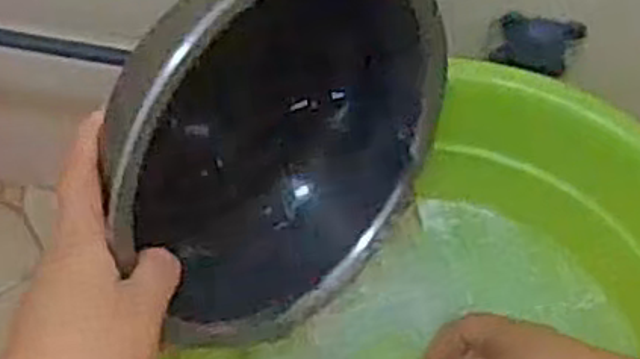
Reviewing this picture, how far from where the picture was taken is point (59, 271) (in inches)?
16.12

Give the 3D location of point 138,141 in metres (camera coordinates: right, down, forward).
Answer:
(-0.074, -0.015, 0.402)

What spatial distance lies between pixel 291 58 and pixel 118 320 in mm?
189

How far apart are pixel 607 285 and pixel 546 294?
40 millimetres

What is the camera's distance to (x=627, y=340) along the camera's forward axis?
61.4 centimetres

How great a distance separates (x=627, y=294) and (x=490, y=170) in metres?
0.106

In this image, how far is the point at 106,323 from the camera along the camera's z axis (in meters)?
0.409

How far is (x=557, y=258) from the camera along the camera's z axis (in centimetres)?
62.9

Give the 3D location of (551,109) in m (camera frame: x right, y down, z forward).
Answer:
(0.134, -0.041, 0.594)

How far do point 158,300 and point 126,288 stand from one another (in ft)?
0.050

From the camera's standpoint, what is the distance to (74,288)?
40.9cm

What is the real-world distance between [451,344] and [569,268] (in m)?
0.103

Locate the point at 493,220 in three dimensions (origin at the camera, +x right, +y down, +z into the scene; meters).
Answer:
(0.109, 0.026, 0.647)

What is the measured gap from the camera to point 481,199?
2.095 ft

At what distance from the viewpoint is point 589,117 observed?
584 millimetres

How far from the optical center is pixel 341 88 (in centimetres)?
54.2

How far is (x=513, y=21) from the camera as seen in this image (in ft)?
2.009

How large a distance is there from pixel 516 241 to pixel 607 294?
0.203ft
